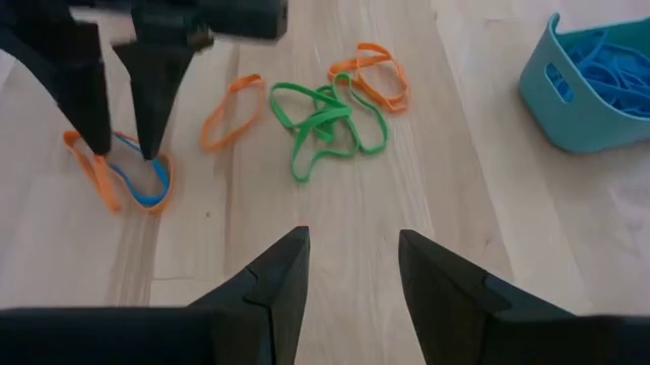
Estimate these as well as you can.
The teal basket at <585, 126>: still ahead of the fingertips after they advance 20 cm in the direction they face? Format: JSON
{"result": false}
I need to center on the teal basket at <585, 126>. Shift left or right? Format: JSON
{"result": "right"}
